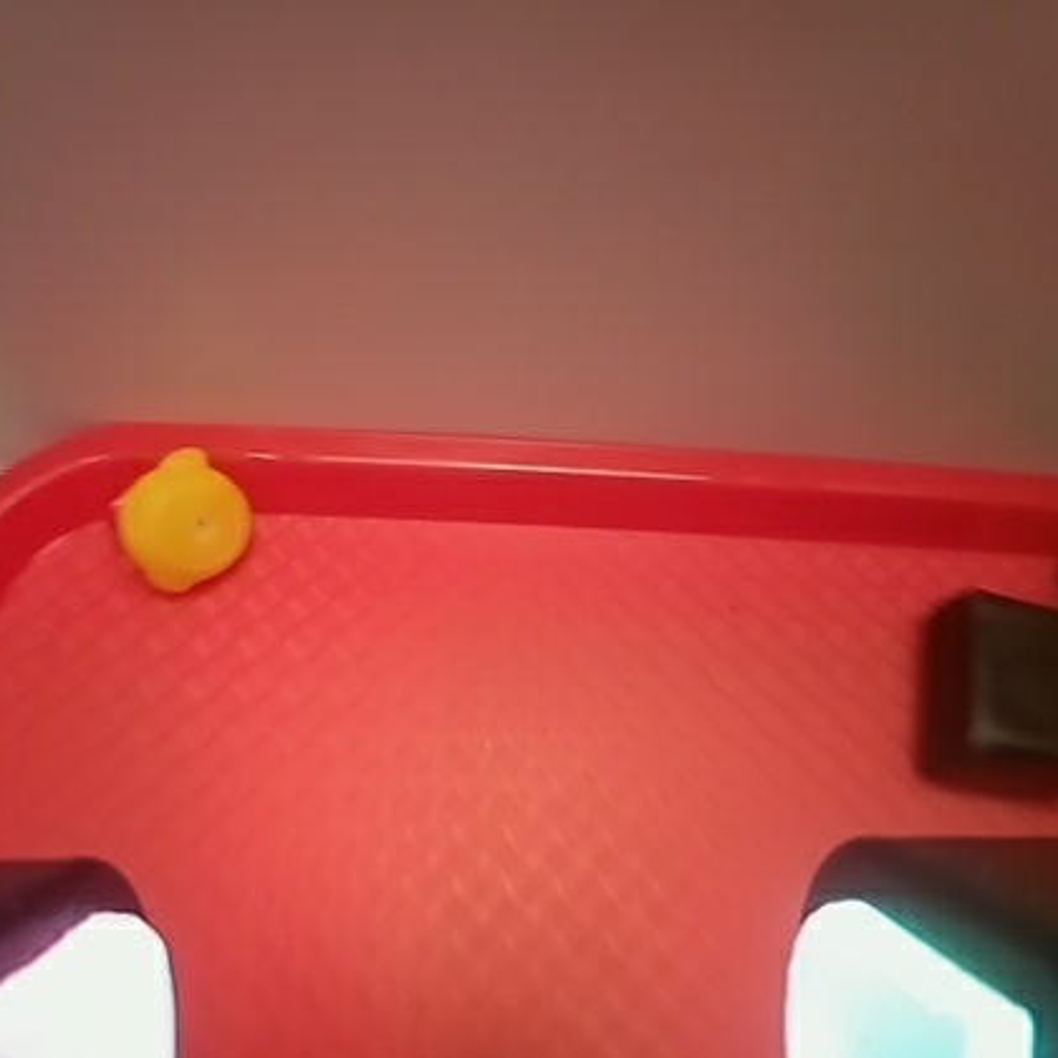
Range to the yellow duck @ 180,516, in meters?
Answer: 0.210 m
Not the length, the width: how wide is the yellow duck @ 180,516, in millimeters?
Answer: 32 mm
